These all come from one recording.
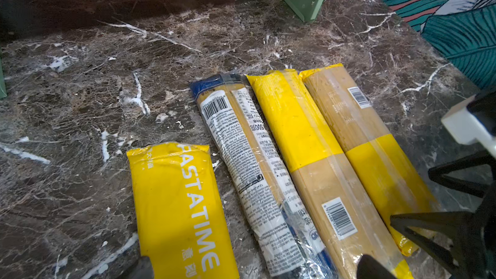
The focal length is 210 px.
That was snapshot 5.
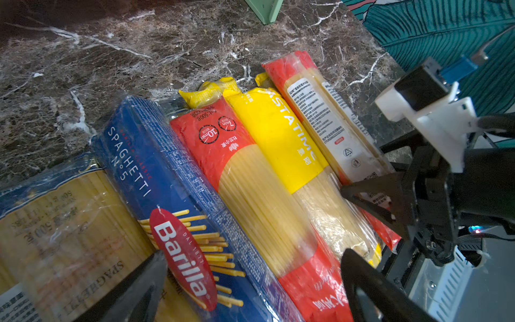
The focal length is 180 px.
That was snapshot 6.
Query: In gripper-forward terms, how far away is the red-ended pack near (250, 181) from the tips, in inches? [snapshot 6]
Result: approx. 3.6 in
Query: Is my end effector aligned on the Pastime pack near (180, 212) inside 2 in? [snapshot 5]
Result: nope
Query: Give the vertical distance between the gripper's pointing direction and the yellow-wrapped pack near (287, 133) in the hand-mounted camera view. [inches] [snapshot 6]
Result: 0.2 in up
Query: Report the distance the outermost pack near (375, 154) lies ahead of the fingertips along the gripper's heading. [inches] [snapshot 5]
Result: approx. 7.2 in
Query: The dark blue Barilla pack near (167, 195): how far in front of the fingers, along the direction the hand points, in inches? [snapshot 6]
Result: approx. 2.3 in
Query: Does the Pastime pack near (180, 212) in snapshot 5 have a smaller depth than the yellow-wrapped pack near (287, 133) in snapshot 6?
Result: yep
